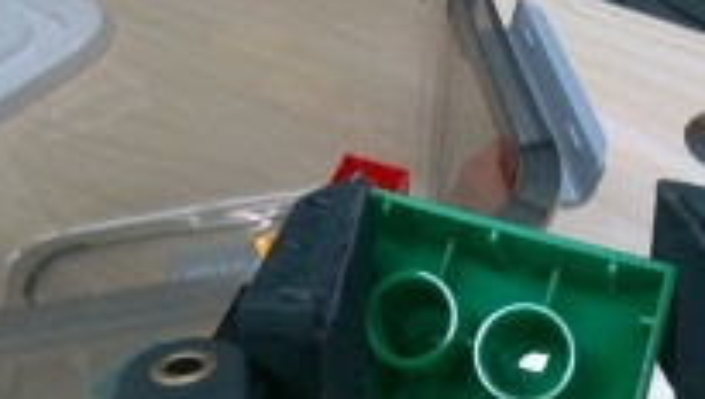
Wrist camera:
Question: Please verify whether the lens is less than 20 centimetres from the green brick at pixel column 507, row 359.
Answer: yes

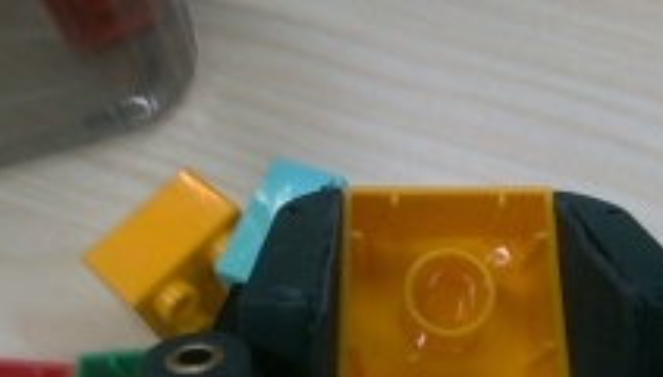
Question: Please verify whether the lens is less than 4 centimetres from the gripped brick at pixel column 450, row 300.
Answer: no

